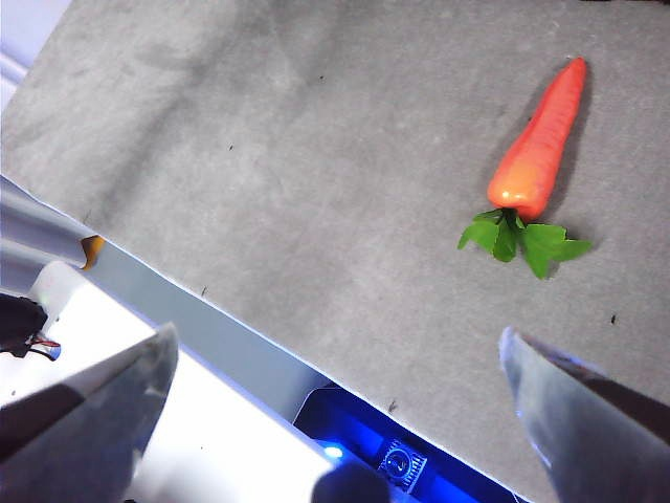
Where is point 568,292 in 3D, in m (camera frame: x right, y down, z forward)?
(0.158, 0.030, 0.333)

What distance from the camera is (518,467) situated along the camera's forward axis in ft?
1.021

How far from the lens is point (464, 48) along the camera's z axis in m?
0.435

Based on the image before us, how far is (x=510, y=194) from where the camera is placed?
336mm

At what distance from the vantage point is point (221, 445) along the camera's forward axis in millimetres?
404

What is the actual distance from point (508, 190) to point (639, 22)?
7.25 inches

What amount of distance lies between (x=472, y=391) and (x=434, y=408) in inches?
1.18

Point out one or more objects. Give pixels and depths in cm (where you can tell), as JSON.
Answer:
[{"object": "blue light", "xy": [333, 452]}, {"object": "carrot", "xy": [539, 151], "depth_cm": 34.3}]

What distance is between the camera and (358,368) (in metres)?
0.378

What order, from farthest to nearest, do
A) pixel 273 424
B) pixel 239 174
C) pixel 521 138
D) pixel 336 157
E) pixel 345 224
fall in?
pixel 239 174
pixel 336 157
pixel 345 224
pixel 273 424
pixel 521 138

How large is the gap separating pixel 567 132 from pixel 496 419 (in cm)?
21.5

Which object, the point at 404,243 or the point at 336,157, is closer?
the point at 404,243

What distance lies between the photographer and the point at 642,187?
1.099 feet

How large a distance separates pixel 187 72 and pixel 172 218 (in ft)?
0.655

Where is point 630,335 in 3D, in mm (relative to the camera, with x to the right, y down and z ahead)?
(187, 56, 309)

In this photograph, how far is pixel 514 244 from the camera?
0.336 m

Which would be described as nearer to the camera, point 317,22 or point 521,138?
point 521,138

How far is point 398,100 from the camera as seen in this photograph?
1.465ft
